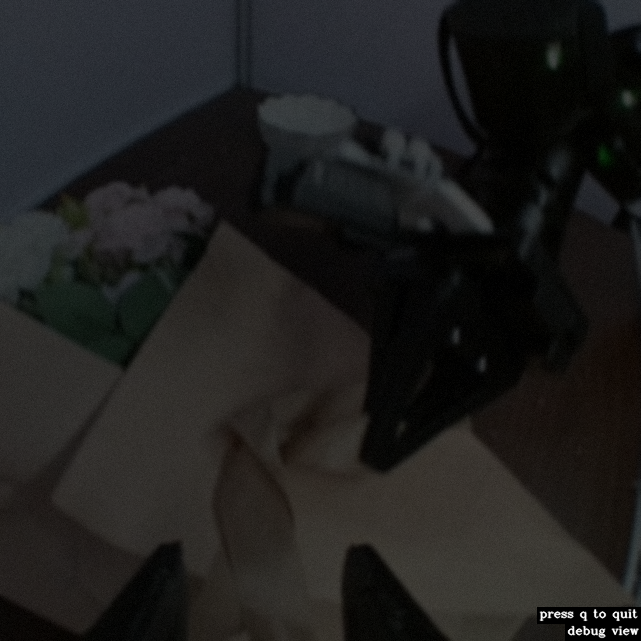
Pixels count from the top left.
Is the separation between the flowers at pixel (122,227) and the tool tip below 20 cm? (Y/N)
N
